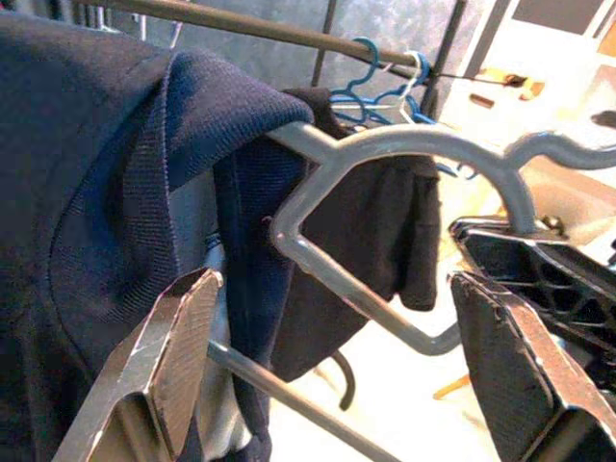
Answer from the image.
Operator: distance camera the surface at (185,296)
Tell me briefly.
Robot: Roughly 87 millimetres.
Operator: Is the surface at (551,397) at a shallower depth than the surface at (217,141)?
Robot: Yes
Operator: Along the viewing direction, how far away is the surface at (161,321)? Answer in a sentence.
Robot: I'd say 80 millimetres.
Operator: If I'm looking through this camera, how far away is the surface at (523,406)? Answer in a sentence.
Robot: The camera is 73 millimetres from the surface at (523,406).
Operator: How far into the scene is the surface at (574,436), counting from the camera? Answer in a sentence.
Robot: I'd estimate 65 millimetres.
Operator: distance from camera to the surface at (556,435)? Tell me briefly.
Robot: 67 millimetres, roughly.
